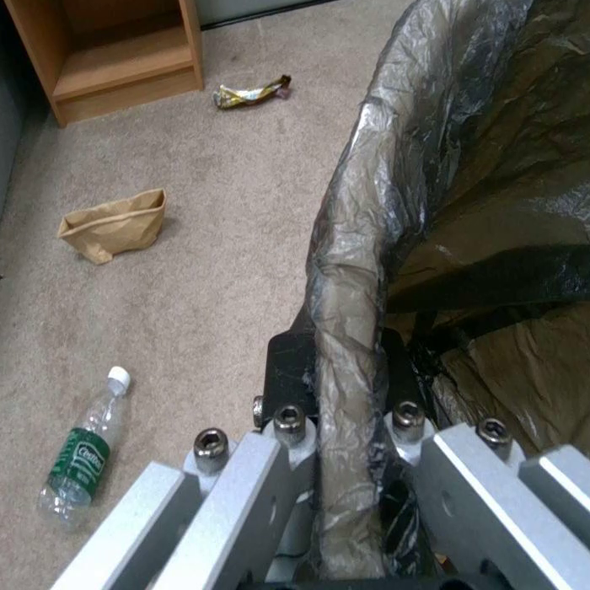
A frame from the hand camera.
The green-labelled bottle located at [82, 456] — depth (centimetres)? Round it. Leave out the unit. 51
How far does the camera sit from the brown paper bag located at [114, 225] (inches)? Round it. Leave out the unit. 29
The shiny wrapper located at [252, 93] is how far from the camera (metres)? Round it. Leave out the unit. 0.99
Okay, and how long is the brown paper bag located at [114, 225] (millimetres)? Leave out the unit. 172
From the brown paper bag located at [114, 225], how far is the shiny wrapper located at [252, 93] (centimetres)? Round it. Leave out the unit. 43
